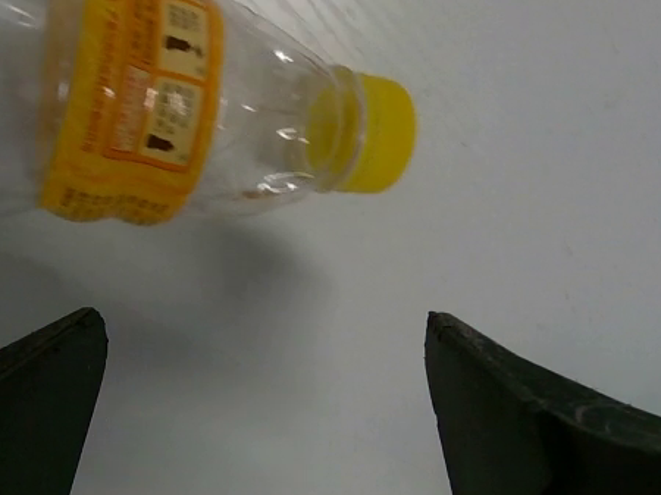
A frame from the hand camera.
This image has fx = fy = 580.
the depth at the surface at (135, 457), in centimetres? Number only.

20.6

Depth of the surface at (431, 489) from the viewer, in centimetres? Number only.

28.7

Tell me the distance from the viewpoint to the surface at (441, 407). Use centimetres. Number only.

13.4

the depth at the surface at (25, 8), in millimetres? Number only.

136

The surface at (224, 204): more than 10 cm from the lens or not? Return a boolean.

True

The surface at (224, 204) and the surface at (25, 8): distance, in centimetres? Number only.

7.5

